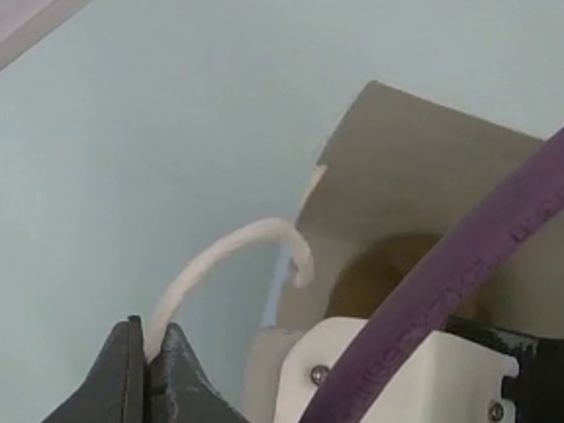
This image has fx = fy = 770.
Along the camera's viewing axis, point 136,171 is 0.545 m out.
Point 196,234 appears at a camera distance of 0.525 m.
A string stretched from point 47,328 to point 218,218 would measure 0.146 m.
